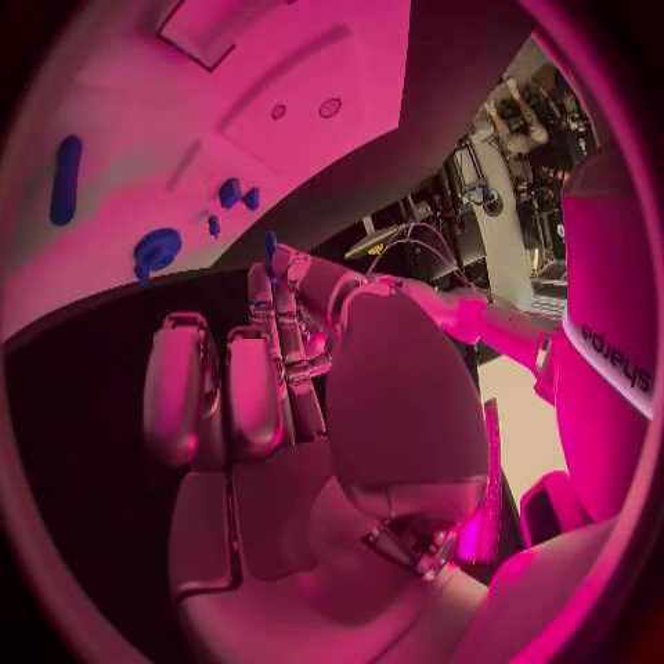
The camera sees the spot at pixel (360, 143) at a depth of 20.2 centimeters.
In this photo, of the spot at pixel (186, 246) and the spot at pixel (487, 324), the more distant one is the spot at pixel (487, 324).
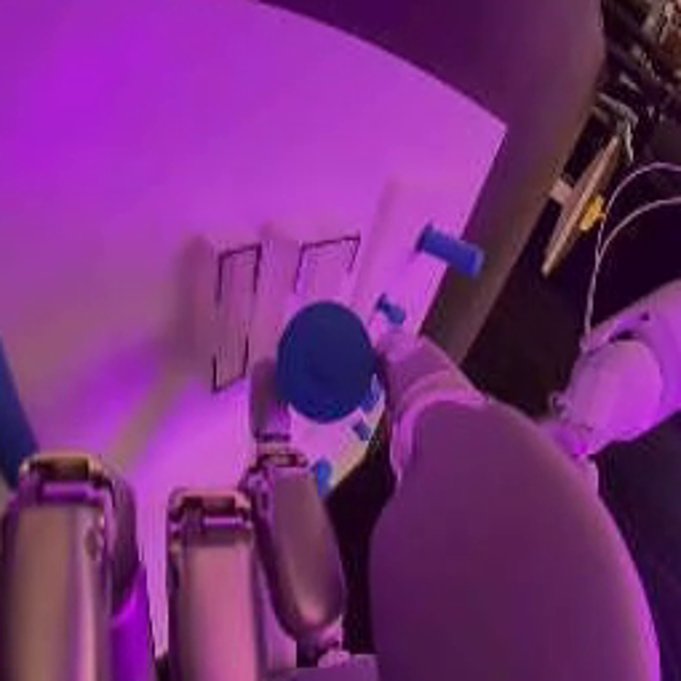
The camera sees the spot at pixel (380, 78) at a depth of 15.5 centimeters.
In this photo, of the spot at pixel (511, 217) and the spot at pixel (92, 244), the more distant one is the spot at pixel (511, 217).
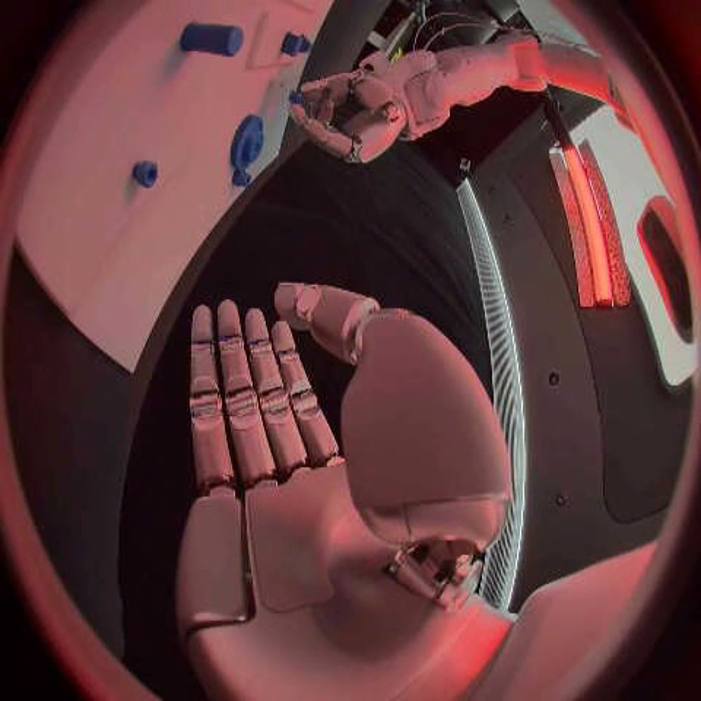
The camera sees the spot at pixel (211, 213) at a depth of 19.1 centimeters.
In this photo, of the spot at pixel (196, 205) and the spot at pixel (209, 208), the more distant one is the spot at pixel (209, 208).
